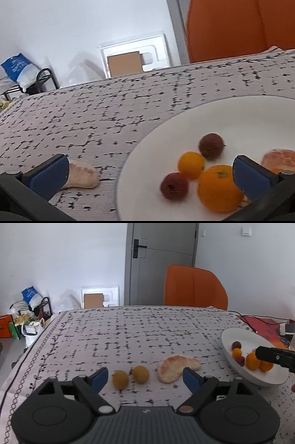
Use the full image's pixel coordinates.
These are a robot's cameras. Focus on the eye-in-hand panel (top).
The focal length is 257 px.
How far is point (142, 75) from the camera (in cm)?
50.3
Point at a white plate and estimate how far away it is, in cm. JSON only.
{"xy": [262, 115], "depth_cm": 24.1}
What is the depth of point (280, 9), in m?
0.648
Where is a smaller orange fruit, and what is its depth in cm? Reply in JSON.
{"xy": [191, 164], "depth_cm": 21.2}
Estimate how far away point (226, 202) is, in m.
0.168
